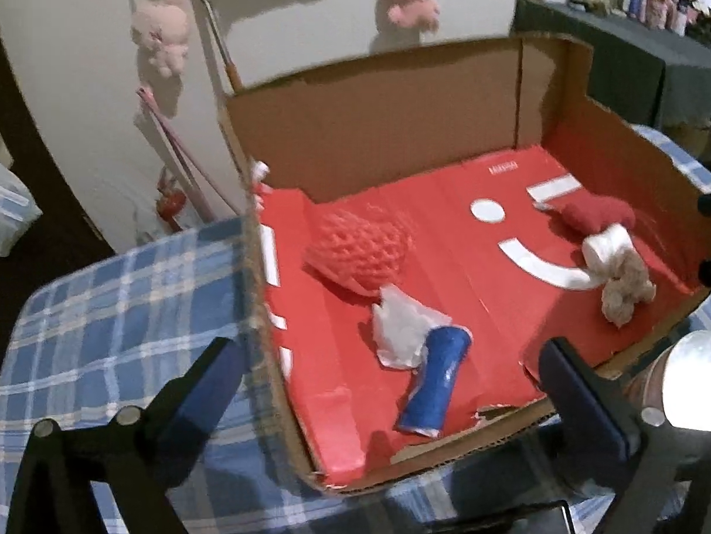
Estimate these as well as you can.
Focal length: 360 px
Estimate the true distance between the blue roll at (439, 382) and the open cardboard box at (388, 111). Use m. 0.231
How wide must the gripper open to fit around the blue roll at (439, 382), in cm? 2.5
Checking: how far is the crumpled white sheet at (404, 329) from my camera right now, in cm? 23.4
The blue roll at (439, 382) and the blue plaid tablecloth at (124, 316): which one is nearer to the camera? blue roll
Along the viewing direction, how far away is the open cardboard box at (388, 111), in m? 0.312
